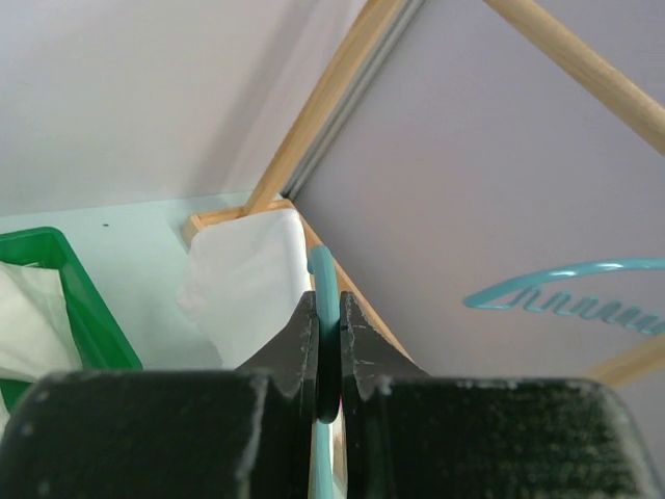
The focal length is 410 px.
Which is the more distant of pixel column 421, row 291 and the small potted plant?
I don't see the small potted plant anywhere in the frame.

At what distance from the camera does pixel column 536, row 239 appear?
Along the camera's viewing axis, pixel column 536, row 239 is 66.0 cm out.

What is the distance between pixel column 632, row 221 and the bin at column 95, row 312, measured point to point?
In the real scene, pixel column 632, row 221 and the bin at column 95, row 312 are separated by 74.0 cm, point to point.

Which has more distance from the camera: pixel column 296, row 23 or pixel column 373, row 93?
Ranking pixel column 373, row 93 and pixel column 296, row 23 by depth, the farther comes out as pixel column 373, row 93.

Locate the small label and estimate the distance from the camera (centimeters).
This photo doesn't show any small label.

